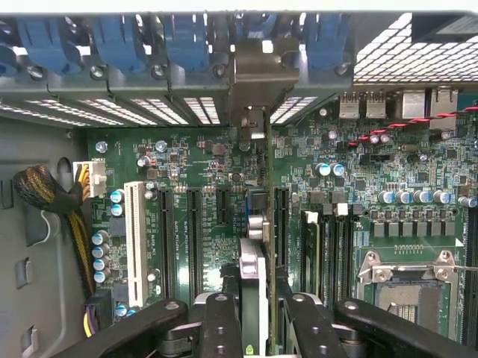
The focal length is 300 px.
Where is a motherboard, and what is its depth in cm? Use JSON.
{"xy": [370, 208], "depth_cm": 21.3}
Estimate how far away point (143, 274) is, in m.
0.204
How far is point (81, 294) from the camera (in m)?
0.208
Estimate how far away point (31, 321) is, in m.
0.158
